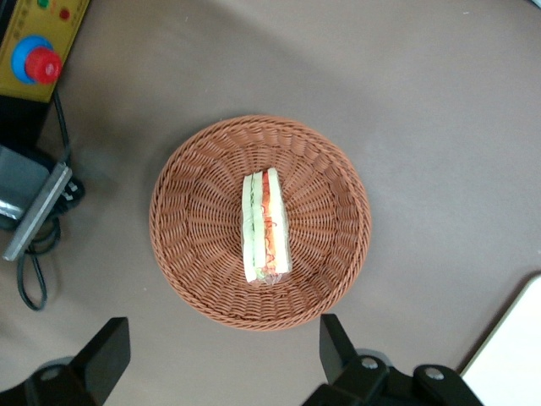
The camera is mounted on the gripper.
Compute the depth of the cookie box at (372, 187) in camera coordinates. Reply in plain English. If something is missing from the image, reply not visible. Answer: not visible
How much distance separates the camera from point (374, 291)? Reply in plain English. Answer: The z-distance from the camera to point (374, 291) is 50.2 centimeters.
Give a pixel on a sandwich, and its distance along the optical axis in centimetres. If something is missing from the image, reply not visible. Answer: (266, 227), 39.0 centimeters
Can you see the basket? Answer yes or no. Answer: Yes.
